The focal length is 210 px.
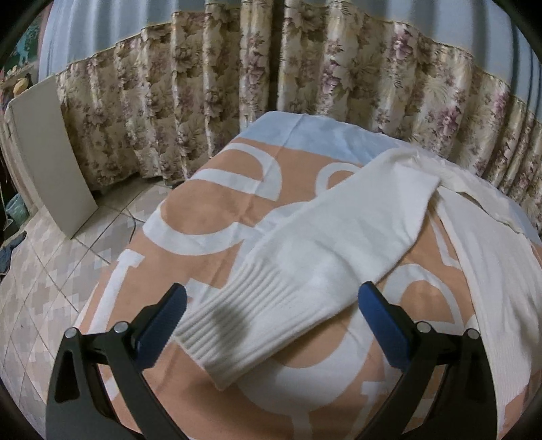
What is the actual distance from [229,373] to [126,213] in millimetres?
1246

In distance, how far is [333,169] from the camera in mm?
291

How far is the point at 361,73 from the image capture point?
21.63 inches

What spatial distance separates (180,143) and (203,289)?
2.897ft

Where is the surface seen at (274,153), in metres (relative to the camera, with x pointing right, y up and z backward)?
(0.004, 0.107, -0.310)

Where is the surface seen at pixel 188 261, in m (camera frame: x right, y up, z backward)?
(-0.067, -0.032, -0.159)

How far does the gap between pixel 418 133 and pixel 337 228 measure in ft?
2.374

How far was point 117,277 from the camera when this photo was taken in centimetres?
13.4

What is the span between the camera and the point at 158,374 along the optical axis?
0.089 metres

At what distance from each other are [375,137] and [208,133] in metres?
0.618

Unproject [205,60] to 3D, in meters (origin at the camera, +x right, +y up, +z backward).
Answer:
(-0.233, 0.576, -0.546)

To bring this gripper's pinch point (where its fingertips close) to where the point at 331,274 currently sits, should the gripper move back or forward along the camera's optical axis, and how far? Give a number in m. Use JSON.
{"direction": "forward", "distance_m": 0.022}

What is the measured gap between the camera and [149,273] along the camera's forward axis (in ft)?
0.469

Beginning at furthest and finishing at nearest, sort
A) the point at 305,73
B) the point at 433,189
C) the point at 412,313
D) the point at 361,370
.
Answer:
the point at 305,73 > the point at 433,189 > the point at 412,313 > the point at 361,370

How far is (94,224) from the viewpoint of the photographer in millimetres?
930

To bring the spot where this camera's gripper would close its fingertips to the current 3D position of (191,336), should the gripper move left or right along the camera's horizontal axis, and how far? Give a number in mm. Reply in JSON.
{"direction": "left", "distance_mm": 49}

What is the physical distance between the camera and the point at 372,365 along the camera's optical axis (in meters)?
0.107

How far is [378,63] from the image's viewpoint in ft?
1.639

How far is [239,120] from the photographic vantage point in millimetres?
744

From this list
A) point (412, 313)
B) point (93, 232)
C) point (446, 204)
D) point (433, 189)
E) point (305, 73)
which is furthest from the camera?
point (93, 232)

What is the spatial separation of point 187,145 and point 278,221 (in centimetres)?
83.8

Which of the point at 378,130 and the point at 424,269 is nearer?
the point at 424,269

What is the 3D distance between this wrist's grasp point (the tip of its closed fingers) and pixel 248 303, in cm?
2.6

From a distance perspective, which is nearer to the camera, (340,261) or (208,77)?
(340,261)

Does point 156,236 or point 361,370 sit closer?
point 361,370

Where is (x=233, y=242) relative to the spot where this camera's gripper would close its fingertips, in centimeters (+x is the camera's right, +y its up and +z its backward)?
(-3.3, 1.7, -4.9)

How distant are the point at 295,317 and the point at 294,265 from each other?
0.161 feet
